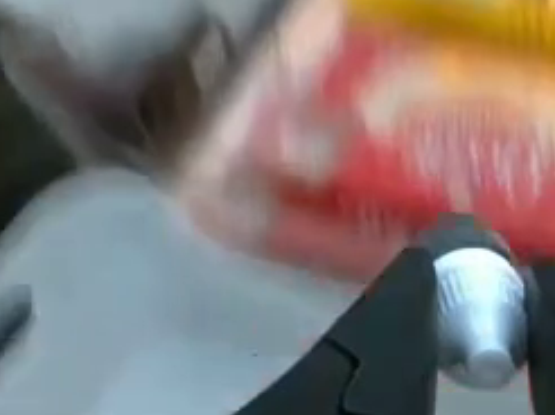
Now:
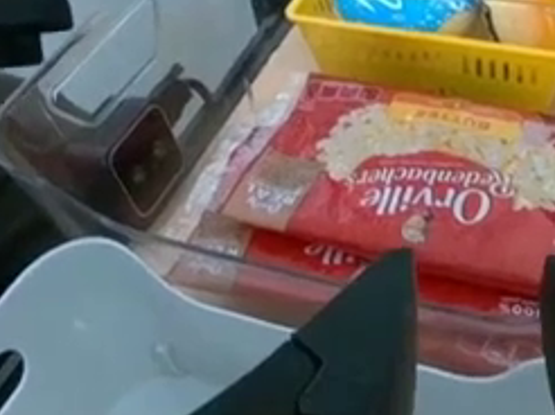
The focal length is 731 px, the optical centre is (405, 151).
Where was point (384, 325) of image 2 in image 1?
on the gripper
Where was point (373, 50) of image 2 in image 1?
[412, 2]
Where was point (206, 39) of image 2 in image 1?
out of view
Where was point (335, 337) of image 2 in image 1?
on the gripper
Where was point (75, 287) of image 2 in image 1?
[95, 229]
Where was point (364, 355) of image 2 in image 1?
on the gripper
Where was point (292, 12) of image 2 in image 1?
out of view
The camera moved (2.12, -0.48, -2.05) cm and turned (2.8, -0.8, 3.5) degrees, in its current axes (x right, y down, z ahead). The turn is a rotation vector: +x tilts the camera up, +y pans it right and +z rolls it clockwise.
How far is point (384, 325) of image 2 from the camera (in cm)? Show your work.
Same point in image 1: it moves with the camera, so can't triangulate
Depth by eye ≈ 7.8 cm
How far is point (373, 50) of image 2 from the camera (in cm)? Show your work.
Same point in image 1: (412, 2)
Lens distortion: small
With the camera's turn undone = (412, 2) rotated by (-2.8, 0.8, -3.5) degrees = (414, 38)
Disparity in x = 414 − 373 = 41 px
Pixels from centre = 414 − 405 = 9 px
Depth = (focal length × move right − pixels from centre × move ahead) / disparity = (731 × 2.12 − 9 × (-2.05)) / 41 = (1549.72 − (-18.45)) / 41 = 1568.17 / 41 = 38.2 cm
